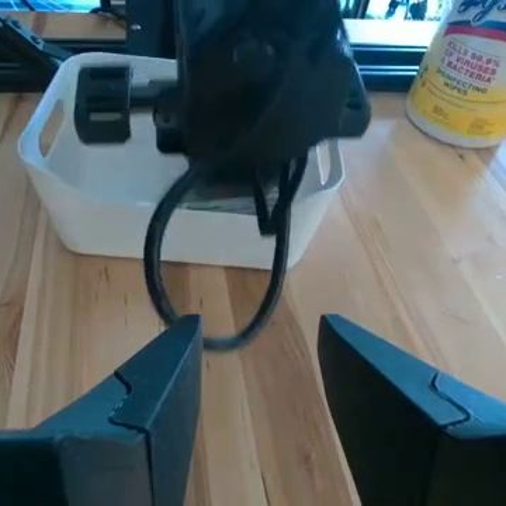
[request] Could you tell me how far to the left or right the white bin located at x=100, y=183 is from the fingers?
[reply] 11.0 centimetres left
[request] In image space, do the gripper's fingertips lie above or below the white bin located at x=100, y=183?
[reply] below
